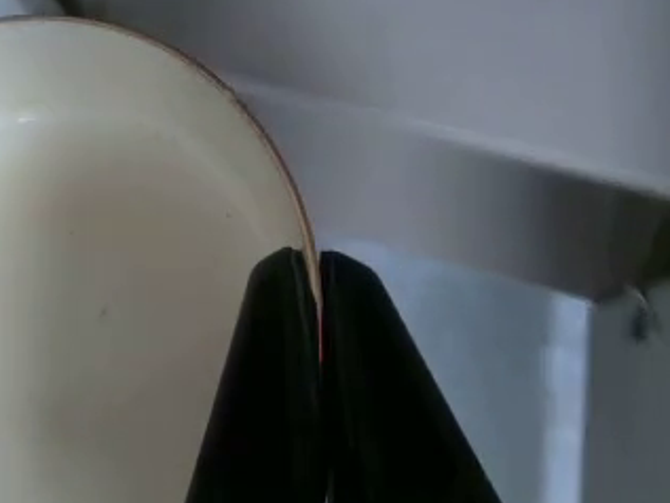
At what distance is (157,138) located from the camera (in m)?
0.150

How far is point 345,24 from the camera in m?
0.373

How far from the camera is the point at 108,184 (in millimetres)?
152

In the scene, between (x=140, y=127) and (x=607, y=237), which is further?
(x=607, y=237)

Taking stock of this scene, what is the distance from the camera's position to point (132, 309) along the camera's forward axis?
5.81 inches

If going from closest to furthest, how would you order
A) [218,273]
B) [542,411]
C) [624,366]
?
[218,273] → [624,366] → [542,411]

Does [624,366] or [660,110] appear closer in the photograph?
[660,110]

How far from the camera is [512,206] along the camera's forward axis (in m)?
0.632

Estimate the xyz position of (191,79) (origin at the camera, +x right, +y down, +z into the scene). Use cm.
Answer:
(-2.9, -3.5, 13.8)

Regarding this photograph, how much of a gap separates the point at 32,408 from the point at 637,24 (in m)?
0.347

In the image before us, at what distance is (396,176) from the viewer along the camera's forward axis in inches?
25.12

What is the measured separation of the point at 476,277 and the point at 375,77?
0.415 metres

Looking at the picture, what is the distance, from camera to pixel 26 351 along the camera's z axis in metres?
0.149

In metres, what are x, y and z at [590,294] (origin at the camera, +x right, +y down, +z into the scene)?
(0.219, 0.038, 0.619)

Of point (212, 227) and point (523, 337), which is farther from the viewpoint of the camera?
point (523, 337)

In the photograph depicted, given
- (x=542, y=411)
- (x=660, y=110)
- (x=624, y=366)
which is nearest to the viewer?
(x=660, y=110)

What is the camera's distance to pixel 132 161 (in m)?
0.151

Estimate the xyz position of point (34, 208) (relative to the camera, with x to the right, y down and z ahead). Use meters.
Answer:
(-0.069, -0.010, 0.153)

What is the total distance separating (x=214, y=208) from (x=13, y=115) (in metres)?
0.054

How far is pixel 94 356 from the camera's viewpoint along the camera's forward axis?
0.147 metres

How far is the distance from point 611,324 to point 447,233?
154 millimetres

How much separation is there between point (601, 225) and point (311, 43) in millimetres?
362

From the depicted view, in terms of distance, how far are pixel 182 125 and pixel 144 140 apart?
0.011 meters
